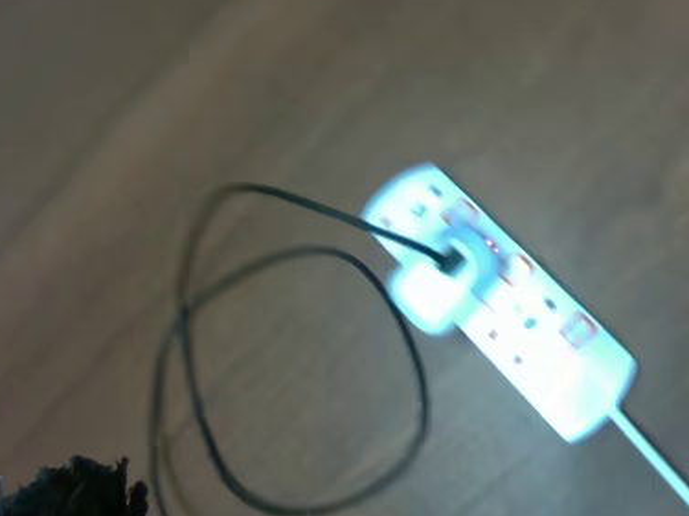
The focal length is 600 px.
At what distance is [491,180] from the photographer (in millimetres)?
416

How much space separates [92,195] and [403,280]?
0.336 m

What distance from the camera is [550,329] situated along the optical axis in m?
0.359

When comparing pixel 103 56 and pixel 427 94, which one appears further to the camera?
pixel 103 56

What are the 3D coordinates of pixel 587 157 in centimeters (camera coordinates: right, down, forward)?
(16.6, -6.9, 39.1)

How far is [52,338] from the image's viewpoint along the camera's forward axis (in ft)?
1.852

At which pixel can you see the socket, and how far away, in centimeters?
[520, 314], 36.8 centimeters

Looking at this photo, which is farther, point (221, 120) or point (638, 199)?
point (221, 120)

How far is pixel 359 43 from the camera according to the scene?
48.0cm

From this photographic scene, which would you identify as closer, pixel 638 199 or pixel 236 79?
pixel 638 199

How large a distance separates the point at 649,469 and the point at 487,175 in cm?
22.1

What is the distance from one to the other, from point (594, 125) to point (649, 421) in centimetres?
19.9

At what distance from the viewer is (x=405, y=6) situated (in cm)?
46.9

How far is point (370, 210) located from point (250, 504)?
23.7 centimetres

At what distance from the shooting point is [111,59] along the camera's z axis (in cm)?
52.9

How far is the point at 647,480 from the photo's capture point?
344 millimetres

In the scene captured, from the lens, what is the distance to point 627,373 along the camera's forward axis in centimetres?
33.9

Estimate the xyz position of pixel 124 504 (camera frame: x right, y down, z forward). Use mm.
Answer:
(-35, 40, 99)
